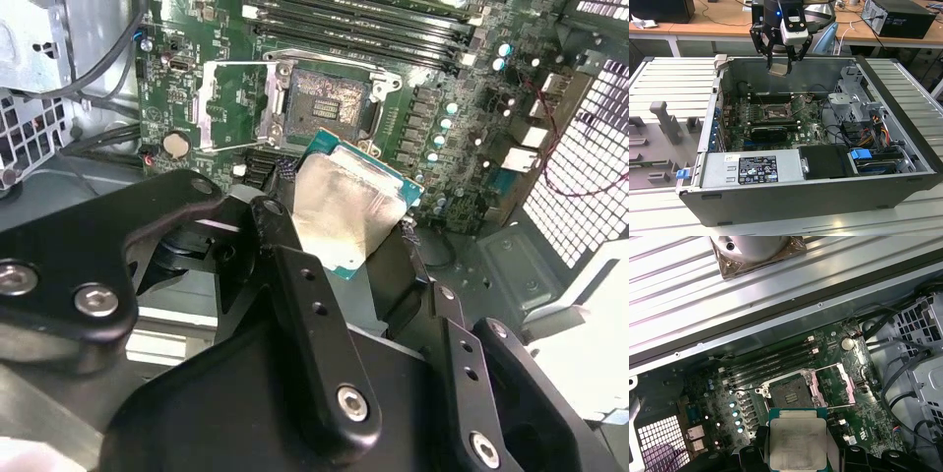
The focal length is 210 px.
Straight-line distance, pixel 691,349 to the cpu cover at 834,386: 22 centimetres.
Looking through the camera, pixel 688,244 is about 38 centimetres away.
For pixel 644,270 versus pixel 730,462, closer to the camera is pixel 730,462.
From pixel 688,244 to pixel 643,273 it is 10 centimetres.
Measured from the camera, pixel 643,273 is 37 centimetres away.
The cpu cover at 834,386 is at a depth of 33 centimetres.
The distance separating pixel 766,274 and pixel 802,352 is roughly 16 centimetres.
Relative to the camera, pixel 802,352 sits at a depth of 33 centimetres.
